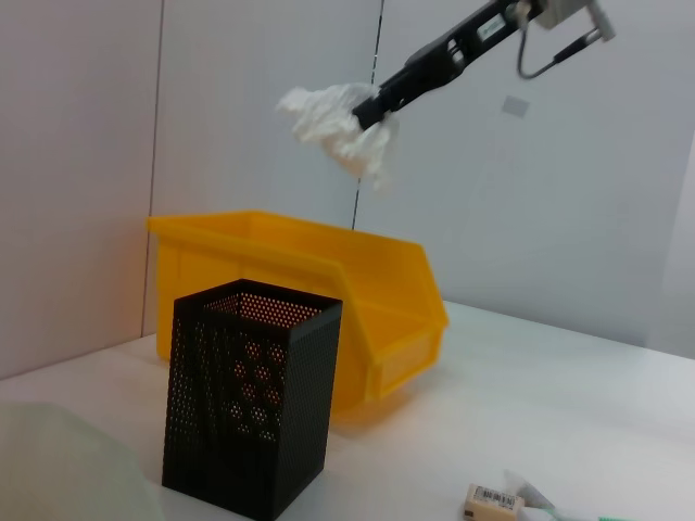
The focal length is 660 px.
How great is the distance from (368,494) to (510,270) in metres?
0.530

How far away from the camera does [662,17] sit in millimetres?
762

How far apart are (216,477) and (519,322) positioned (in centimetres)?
55.2

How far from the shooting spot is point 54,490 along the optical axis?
31.2 cm

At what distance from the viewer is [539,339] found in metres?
0.766

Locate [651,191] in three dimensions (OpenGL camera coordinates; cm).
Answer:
(36.6, 8.5, -78.8)

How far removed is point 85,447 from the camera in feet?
1.044

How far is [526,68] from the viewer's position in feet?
2.723

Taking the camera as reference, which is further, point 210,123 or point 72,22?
point 210,123

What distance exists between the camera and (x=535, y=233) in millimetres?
847

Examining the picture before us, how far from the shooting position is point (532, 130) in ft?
2.738

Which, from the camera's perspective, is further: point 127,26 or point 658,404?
point 658,404

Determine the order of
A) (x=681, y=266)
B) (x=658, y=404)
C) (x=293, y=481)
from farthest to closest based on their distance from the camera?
(x=681, y=266) > (x=658, y=404) > (x=293, y=481)

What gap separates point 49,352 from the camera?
0.521 metres

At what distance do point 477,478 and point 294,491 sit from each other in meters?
0.126

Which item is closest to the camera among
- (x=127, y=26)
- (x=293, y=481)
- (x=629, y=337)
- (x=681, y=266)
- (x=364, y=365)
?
(x=293, y=481)

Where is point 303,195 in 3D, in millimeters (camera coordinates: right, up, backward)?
(-46, 84, -819)

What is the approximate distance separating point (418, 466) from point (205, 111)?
0.385 m

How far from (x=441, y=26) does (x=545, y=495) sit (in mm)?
643

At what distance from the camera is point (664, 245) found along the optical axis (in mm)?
789

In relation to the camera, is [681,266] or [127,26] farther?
[681,266]

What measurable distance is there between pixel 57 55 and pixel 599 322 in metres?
0.668

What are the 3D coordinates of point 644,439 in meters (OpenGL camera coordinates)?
(0.238, -0.138, -0.523)
